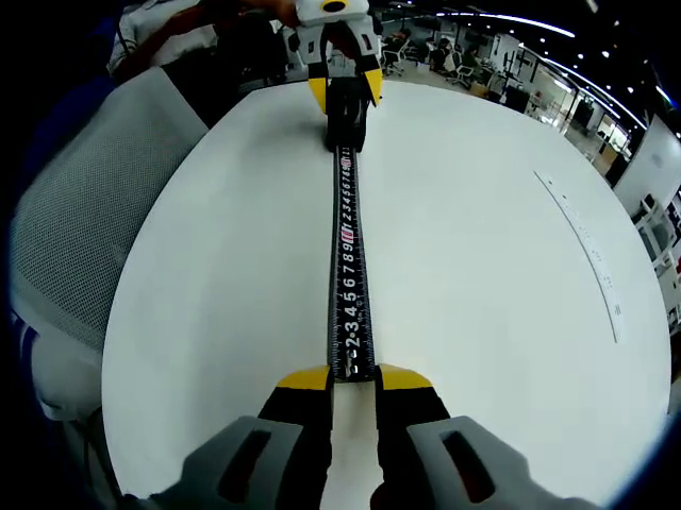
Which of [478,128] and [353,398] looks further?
[478,128]

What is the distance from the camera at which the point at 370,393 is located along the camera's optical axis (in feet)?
0.390

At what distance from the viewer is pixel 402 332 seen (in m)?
0.142

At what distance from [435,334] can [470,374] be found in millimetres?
40

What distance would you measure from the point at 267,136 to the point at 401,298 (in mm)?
289

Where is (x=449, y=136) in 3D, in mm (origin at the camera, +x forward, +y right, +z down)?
(291, 156, -194)

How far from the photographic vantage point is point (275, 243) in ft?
0.580

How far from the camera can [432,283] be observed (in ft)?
0.527

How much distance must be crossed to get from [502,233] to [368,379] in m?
0.187

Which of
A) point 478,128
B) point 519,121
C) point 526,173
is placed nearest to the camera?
point 526,173

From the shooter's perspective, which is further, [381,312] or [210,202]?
[210,202]

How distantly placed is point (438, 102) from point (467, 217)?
38.7 cm

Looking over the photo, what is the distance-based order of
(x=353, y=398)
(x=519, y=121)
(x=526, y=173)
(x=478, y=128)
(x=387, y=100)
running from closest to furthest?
(x=353, y=398)
(x=526, y=173)
(x=478, y=128)
(x=387, y=100)
(x=519, y=121)

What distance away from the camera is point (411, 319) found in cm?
14.6

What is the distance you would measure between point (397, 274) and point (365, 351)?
0.217 ft

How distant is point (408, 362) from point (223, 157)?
321mm

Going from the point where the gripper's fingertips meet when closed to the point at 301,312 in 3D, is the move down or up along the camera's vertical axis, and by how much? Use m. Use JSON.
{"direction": "up", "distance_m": 0.026}

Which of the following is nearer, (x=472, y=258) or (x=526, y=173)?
(x=472, y=258)

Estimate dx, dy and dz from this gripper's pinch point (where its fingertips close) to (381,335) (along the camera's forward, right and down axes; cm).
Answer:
(1.5, 1.7, -1.3)

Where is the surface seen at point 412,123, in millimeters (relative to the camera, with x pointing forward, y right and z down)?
(306, 100, -220)

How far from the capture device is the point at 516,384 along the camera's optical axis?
11.5cm

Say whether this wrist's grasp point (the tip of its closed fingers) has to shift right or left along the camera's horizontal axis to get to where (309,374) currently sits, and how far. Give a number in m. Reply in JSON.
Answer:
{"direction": "left", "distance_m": 0.022}

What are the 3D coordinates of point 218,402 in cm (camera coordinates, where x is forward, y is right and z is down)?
(11.0, -8.8, 9.5)

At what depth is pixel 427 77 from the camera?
10.927 ft

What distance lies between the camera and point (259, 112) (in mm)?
347

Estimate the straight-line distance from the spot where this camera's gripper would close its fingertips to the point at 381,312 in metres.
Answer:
0.039

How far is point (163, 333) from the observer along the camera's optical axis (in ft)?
0.431
